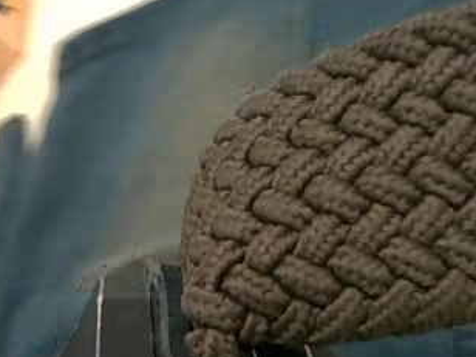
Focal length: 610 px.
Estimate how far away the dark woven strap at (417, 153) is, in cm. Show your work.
Actual span ~ 3.4 cm
Endpoints: (383, 30), (465, 322)
Apparent span = sqrt((465 - 383)**2 + (322 - 30)**2) = 303 px
Distance = focal length * actual span / apparent span = 610 * 3.4 / 303 = 6.8 cm
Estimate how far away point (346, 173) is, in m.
0.065
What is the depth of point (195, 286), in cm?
6.9
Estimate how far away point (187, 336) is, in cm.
6.9
